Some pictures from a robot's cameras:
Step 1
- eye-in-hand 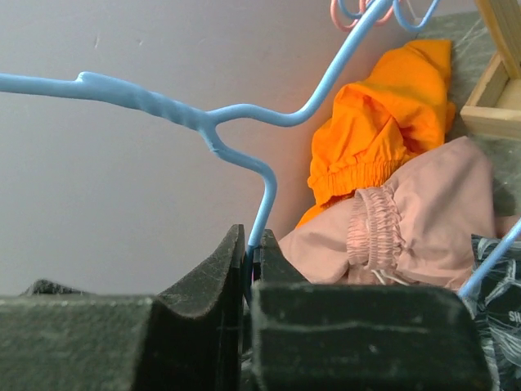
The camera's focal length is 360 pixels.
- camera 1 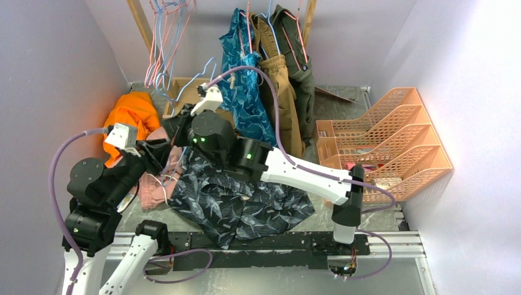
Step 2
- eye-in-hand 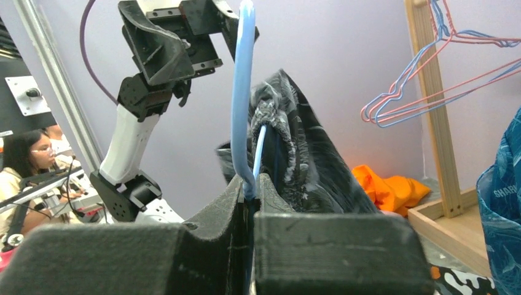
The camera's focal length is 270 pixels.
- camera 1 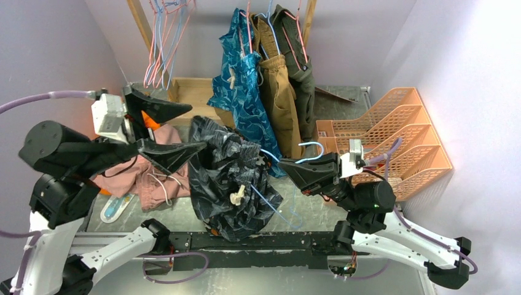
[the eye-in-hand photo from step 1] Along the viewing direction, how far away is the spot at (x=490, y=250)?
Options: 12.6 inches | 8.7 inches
12.6 inches
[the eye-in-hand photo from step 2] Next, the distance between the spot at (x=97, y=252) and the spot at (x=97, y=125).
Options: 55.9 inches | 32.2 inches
32.2 inches
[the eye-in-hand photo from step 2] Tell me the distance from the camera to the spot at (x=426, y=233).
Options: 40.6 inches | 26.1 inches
26.1 inches
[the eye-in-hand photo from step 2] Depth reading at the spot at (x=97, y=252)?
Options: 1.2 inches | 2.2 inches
1.2 inches
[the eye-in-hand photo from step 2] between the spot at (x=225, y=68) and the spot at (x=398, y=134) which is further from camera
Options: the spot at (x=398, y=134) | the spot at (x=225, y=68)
the spot at (x=398, y=134)
